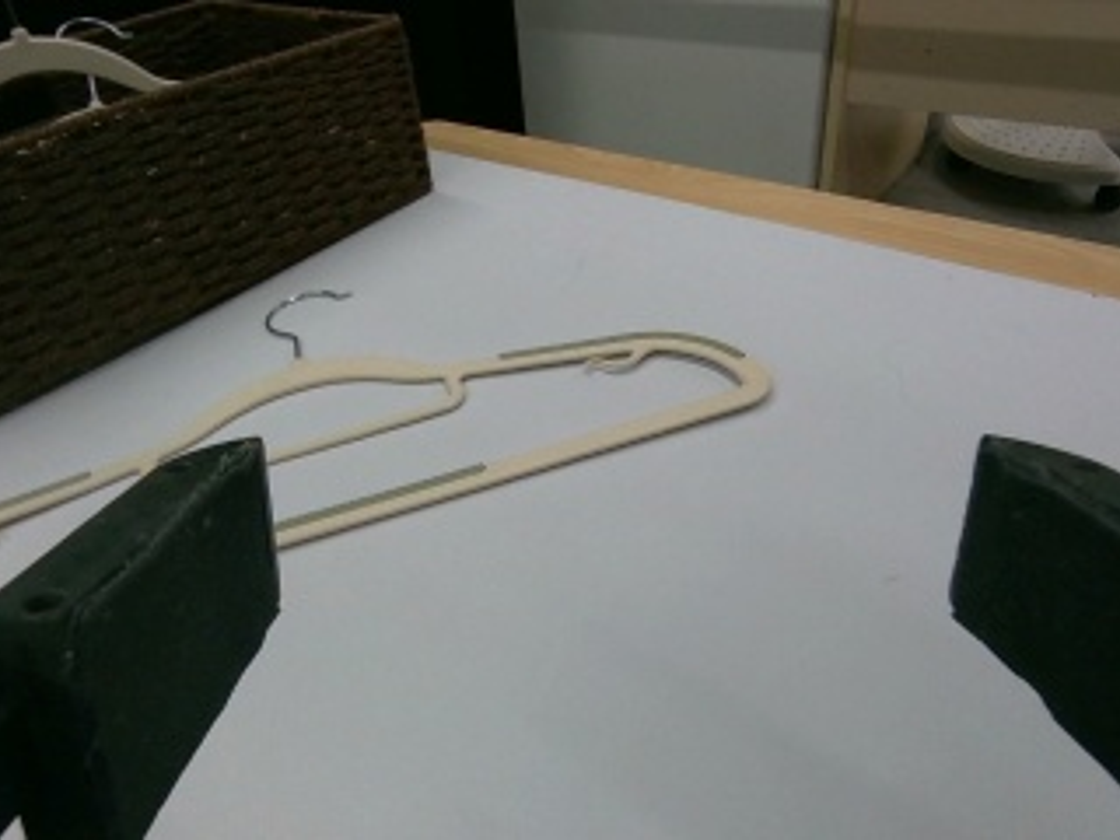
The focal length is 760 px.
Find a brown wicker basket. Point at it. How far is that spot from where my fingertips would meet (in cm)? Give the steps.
Where the fingertips would meet: pixel (605, 463), depth: about 11.2 cm
Brown wicker basket: pixel (12, 260), depth: about 38.0 cm
Ahead = object depth - fingertip depth = 38.0 - 11.2 = 26.8 cm
Right of the fingertips: about -27.7 cm
Down from the fingertips: about -8.6 cm
Distance = sqrt(ahead^2 + right^2 + down^2) = sqrt(26.8^2 + (-27.7)^2 + (-8.6)^2) = 39.5 cm
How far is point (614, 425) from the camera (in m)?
0.337
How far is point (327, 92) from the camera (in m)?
0.472
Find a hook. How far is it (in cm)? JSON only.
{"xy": [337, 295], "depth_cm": 46.2}
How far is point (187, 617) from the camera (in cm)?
7.4
